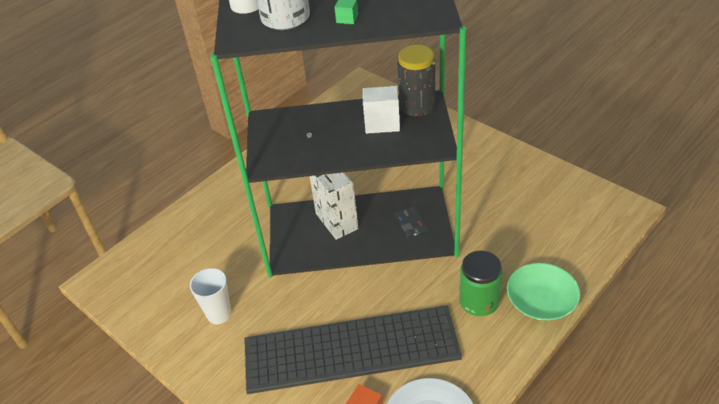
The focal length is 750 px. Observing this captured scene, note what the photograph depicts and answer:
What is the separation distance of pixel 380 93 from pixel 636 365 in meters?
1.347

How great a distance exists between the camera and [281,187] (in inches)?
74.37

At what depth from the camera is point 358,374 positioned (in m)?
1.484

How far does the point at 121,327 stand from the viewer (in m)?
1.619

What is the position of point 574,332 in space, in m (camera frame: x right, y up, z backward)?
(0.691, -0.420, -2.397)

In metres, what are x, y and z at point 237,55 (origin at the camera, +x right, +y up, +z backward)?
(-0.208, 0.249, -1.266)

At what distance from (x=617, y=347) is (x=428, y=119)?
3.967ft

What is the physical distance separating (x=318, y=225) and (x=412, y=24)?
63.9cm

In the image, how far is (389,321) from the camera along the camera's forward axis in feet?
5.110

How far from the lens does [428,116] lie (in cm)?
156.7

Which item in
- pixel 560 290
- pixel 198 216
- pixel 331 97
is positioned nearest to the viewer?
pixel 560 290

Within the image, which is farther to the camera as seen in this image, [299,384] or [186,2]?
[186,2]

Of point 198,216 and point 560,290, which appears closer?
point 560,290

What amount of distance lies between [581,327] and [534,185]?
2.587 feet

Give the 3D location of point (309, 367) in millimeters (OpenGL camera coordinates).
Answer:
(-101, -332, -1494)

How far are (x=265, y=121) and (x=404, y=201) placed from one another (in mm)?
413

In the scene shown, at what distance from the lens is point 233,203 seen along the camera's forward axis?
1.862m

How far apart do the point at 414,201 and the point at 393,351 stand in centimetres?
43.2

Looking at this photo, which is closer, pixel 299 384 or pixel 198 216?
pixel 299 384

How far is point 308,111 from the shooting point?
161.1 centimetres

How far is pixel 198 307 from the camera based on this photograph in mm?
1642

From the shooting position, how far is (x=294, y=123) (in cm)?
158.6

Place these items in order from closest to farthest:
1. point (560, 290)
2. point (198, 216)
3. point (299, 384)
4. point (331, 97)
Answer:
point (299, 384) < point (560, 290) < point (198, 216) < point (331, 97)
